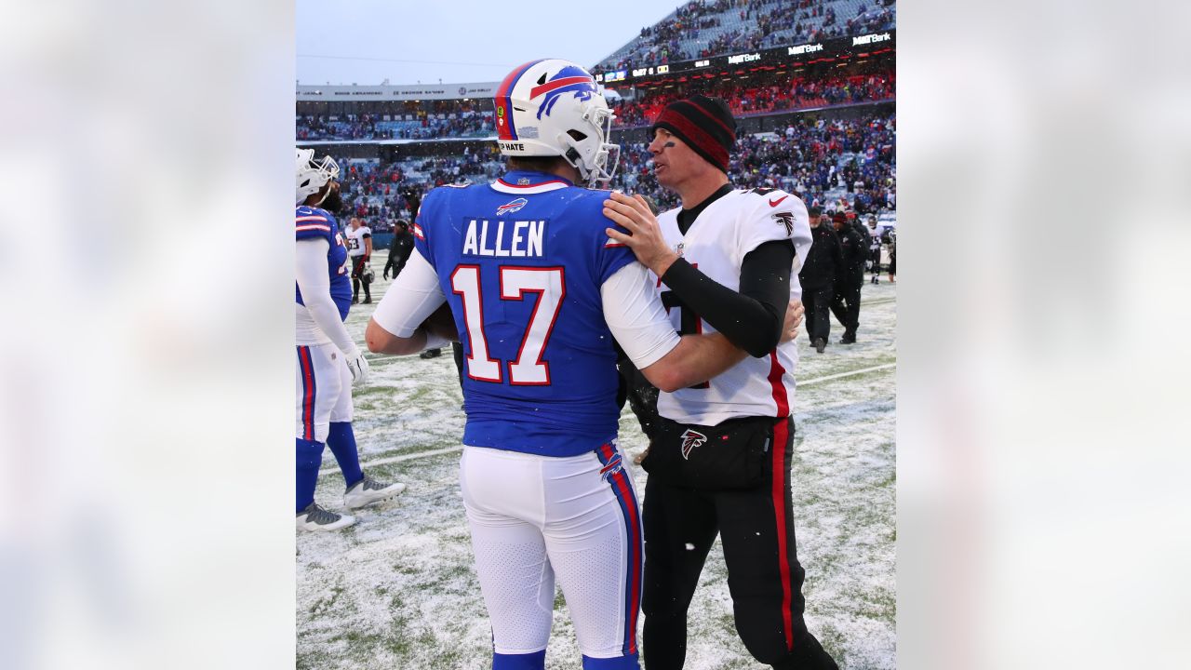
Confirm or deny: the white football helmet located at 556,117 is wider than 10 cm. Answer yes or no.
yes
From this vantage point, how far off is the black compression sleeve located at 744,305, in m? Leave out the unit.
2.770
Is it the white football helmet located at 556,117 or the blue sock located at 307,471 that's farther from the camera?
blue sock
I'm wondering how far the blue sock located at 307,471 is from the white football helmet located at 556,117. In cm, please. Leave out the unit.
267.1
